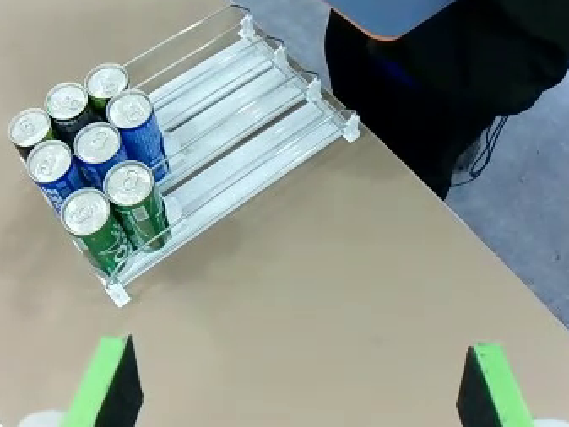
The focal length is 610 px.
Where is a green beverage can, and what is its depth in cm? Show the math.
Pixel: (90, 220)
Endpoints: (79, 244), (114, 217)
Size in the image = √((114 − 79)² + (244 − 217)²) = 44 px
Actual size ≈ 4.5 cm
Distance from the camera = focal length × actual size ÷ size in the image = 610 × 4.5 ÷ 44 = 62.4 cm
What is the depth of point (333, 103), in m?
0.809
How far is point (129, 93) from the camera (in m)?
0.655
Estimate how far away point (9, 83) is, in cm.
83.4
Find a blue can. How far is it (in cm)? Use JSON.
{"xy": [51, 169], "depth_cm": 60.7}
